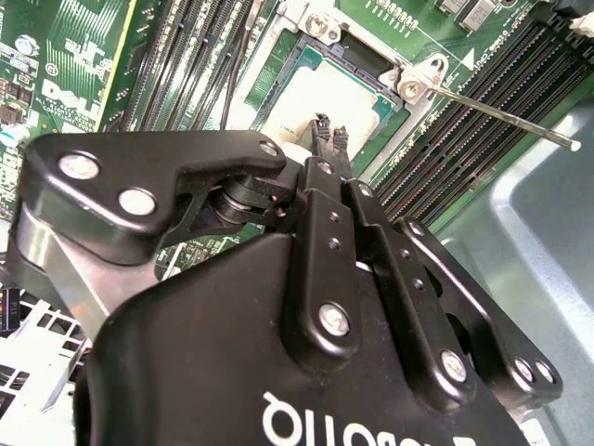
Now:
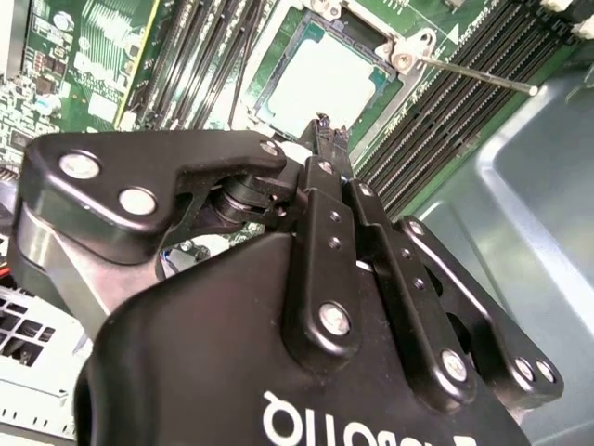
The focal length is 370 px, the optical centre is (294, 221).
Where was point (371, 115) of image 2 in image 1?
[374, 147]
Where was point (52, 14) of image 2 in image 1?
[14, 38]
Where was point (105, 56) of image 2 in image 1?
[76, 82]
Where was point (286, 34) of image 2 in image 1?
[278, 60]
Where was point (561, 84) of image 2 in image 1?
[588, 113]
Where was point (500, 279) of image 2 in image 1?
hidden
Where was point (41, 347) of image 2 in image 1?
[13, 396]
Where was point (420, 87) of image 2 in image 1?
[430, 117]
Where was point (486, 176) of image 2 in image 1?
[501, 212]
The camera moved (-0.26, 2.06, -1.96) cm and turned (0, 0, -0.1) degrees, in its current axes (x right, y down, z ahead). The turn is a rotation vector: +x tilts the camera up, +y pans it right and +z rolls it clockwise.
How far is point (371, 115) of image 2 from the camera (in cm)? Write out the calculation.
Match in image 1: (374, 147)
Lens distortion: small
Corrected for the turn = (374, 147) rotated by (0, 0, 0.1) degrees = (374, 147)
Parallax in y = 147 − 115 = 32 px
Pixels from centre = 147 − 221 = -74 px
Depth = (focal length × move down − pixels from centre × move ahead) ÷ parallax = (370 × 2.06 − (-74) × (-1.96)) ÷ 32 = (762.2 − 145.04) ÷ 32 = 617.16 ÷ 32 = 19.3 cm
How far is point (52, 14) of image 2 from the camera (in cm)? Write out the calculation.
Match in image 1: (14, 38)
Lens distortion: small
Corrected for the turn = (14, 38) rotated by (0, 0, 0.1) degrees = (14, 38)
Parallax in x = 14 − 52 = -38 px
Pixels from centre = 14 − 294 = -280 px
Depth = (focal length × move right − pixels from centre × move ahead) ÷ parallax = (370 × (-0.26) − (-280) × (-1.96)) ÷ (-38) = (-96.2 − 548.8) ÷ (-38) = -645 ÷ (-38) = 17.0 cm
